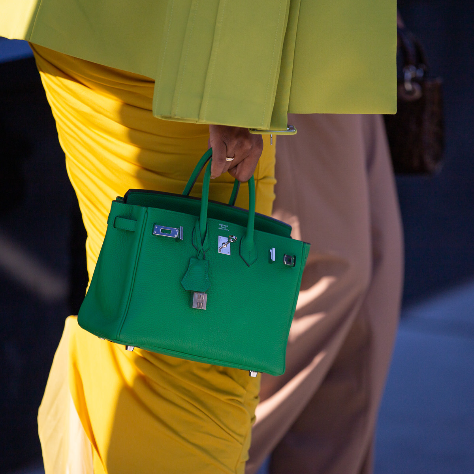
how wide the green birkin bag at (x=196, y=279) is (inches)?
9.7in

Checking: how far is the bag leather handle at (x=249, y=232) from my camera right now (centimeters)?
104.0cm

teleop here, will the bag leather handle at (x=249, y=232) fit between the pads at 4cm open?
No

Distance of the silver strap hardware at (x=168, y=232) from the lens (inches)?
39.7in

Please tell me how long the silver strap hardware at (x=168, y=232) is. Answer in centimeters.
3.4cm

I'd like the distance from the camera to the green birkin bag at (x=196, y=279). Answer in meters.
1.012m

